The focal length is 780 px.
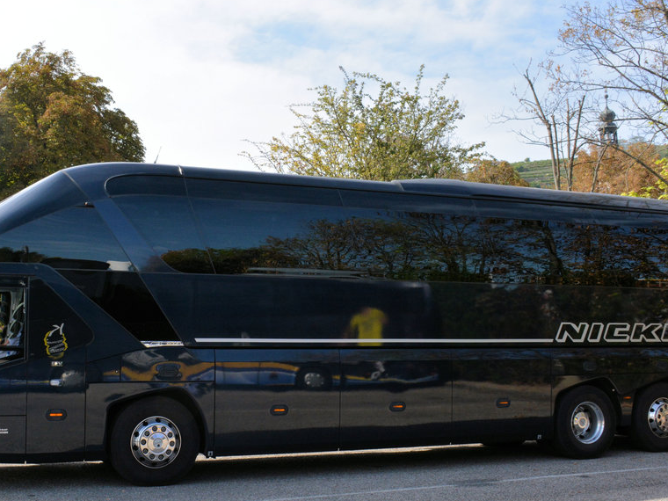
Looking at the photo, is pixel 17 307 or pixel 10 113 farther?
pixel 10 113

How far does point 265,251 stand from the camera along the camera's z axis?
934 cm

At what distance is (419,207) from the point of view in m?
10.6

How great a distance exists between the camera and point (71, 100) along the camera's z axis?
31.0m

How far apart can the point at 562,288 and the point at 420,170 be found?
15.0 meters

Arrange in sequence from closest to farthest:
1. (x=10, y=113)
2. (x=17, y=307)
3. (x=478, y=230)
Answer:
1. (x=17, y=307)
2. (x=478, y=230)
3. (x=10, y=113)

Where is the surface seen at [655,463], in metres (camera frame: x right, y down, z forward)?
(4.35, 2.89, 10.98)

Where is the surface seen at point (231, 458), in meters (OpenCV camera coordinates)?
(-1.49, 3.01, 11.27)

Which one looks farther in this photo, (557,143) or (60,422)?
(557,143)

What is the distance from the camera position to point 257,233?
30.7 ft

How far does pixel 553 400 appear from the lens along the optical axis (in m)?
11.2

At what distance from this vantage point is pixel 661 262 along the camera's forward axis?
12.2m

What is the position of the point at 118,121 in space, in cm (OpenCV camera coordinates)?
(-1076, -642, 3792)

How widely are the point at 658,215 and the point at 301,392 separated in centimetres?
663

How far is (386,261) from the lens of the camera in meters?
10.0

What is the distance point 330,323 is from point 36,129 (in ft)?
85.6

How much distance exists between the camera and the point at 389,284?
393 inches

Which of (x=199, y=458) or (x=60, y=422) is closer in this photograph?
(x=60, y=422)

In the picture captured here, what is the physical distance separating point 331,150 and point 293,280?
16995mm

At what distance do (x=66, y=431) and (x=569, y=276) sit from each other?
23.3 feet

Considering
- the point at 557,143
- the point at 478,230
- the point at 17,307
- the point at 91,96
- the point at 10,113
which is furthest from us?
the point at 91,96

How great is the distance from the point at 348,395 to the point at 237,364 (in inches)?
58.2

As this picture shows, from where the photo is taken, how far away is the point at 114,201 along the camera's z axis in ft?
28.8
